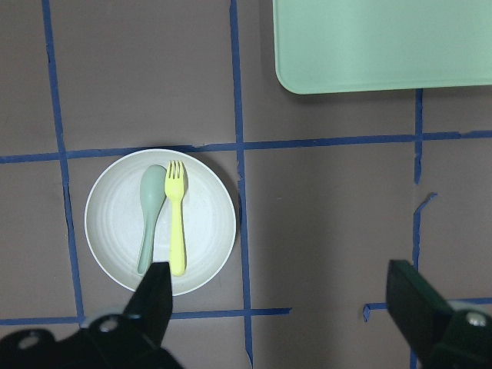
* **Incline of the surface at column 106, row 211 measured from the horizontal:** 36 deg
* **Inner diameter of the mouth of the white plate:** 18.9cm
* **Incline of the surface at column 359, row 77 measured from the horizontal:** 2 deg
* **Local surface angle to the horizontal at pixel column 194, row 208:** 1 deg
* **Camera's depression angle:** 81 deg
